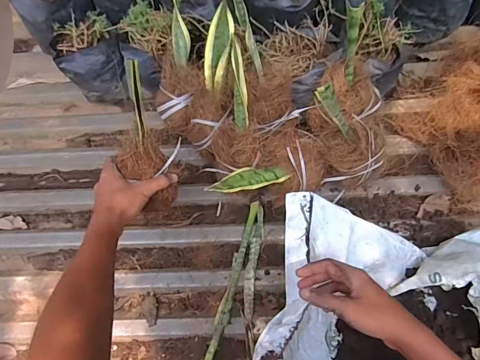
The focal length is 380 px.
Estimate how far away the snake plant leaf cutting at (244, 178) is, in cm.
57.8
